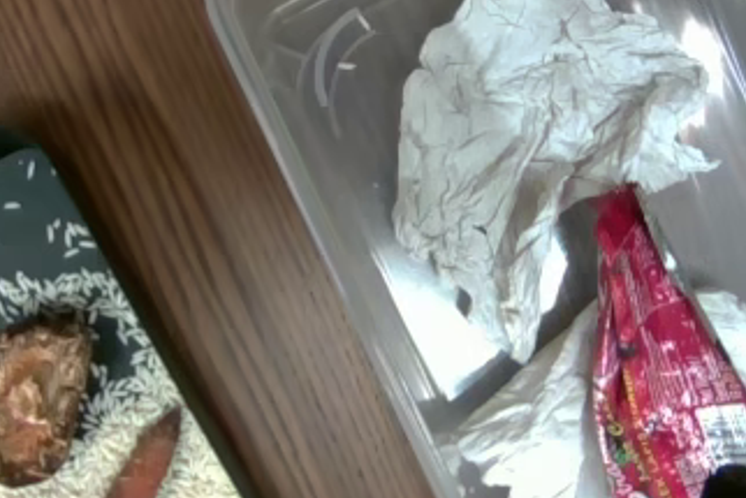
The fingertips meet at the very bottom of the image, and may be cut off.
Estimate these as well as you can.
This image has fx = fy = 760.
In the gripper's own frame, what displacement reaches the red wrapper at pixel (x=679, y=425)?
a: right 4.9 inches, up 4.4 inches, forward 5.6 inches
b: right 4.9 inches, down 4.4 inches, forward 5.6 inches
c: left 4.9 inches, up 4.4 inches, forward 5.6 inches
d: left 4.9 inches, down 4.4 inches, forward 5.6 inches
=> b
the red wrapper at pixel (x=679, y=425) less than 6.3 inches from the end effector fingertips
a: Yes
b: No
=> b
